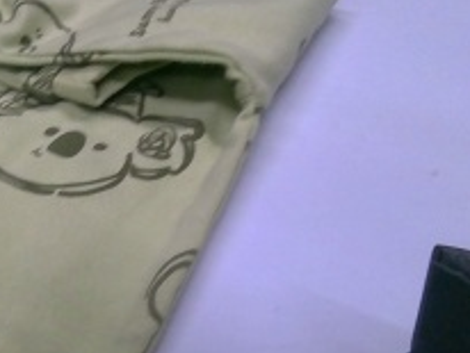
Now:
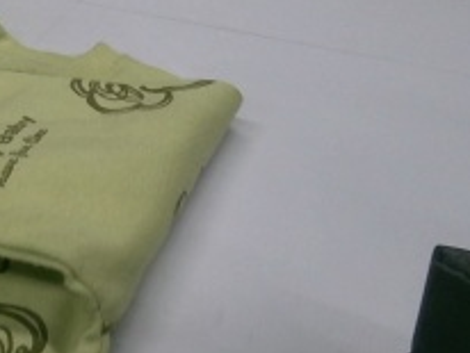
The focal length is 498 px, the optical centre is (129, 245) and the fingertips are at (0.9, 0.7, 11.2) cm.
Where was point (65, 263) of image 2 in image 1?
[229, 57]
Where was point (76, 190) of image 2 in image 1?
[226, 24]
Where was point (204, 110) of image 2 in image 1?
out of view
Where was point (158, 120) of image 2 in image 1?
out of view
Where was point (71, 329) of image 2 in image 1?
[223, 123]
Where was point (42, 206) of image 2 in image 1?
[202, 30]
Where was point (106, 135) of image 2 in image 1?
out of view
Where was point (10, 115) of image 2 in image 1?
out of view
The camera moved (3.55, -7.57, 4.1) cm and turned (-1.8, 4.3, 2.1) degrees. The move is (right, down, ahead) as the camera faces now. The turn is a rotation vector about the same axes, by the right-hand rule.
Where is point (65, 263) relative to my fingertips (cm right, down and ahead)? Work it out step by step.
Match in image 1: (229, 57)
Lens distortion: small
With the camera's turn undone = (229, 57) rotated by (1.8, -4.3, -2.1) degrees = (184, 38)
Shift in y = 38 - 263 = -225 px
Pixels from centre = 38 - 245 = -207 px
Depth = (focal length * move down - pixels from centre * move ahead) / shift = (498 * (-7.57) - (-207) * 4.1) / (-225) = (-3769.86 - (-848.7)) / (-225) = -2921.16 / (-225) = 13.0 cm
Right of the camera = (x - centre x) * depth / focal length = (65 - 129) * 13.0 / 498 = -1.7 cm
Down from the camera = (y - centre y) * depth / focal length = (263 - 245) * 13.0 / 498 = 0.5 cm
From the fingertips = (right, down, depth) - fingertips = (-1.7, 0.5, 13.0) - (0.9, 0.7, 11.2) = (-2.6, -0.2, 1.8) cm
Between the fingers? no
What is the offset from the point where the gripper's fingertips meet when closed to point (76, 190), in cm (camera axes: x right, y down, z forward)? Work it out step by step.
Match in image 1: (226, 24)
Lens distortion: small
With the camera's turn undone = (226, 24) rotated by (1.8, -4.3, -2.1) degrees = (180, 5)
Shift in y = 5 - 190 = -185 px
Pixels from centre = 5 - 245 = -240 px
Depth = (focal length * move down - pixels from centre * move ahead) / shift = (498 * (-7.57) - (-240) * 4.1) / (-185) = (-3769.86 - (-984)) / (-185) = -2785.86 / (-185) = 15.1 cm
Right of the camera = (x - centre x) * depth / focal length = (76 - 129) * 15.1 / 498 = -1.6 cm
Down from the camera = (y - centre y) * depth / focal length = (190 - 245) * 15.1 / 498 = -1.7 cm
From the fingertips = (right, down, depth) - fingertips = (-1.6, -1.7, 15.1) - (0.9, 0.7, 11.2) = (-2.5, -2.4, 3.9) cm
Between the fingers? no
